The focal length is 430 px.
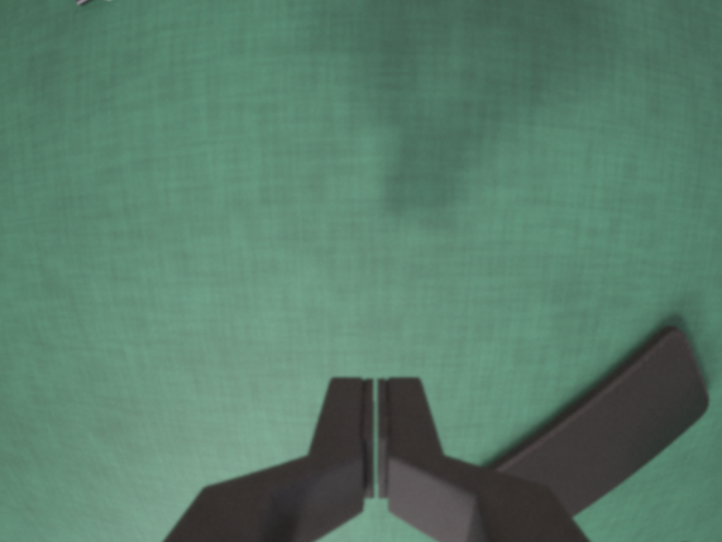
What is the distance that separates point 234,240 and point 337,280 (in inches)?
1.59

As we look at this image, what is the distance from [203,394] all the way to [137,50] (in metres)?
0.142

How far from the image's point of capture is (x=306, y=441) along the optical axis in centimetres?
17.6

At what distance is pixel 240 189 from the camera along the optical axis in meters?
0.145

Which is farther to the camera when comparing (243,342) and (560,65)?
(243,342)

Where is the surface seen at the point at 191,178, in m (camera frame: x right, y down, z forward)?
(-0.061, -0.034, 0.144)

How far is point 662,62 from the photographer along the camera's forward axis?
12.5 centimetres

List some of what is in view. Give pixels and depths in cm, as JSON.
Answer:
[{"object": "phone", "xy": [615, 425], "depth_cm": 16.3}]

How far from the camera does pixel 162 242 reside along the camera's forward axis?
15.1 cm

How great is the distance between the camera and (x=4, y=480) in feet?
0.665

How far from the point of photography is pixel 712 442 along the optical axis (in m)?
0.179

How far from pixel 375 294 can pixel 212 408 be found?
8.9cm

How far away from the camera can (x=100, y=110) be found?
0.447 feet

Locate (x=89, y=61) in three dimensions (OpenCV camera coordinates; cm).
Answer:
(-10.6, -8.3, 13.0)

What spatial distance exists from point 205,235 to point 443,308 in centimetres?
9.2

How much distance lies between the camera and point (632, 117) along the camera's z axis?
0.133 m
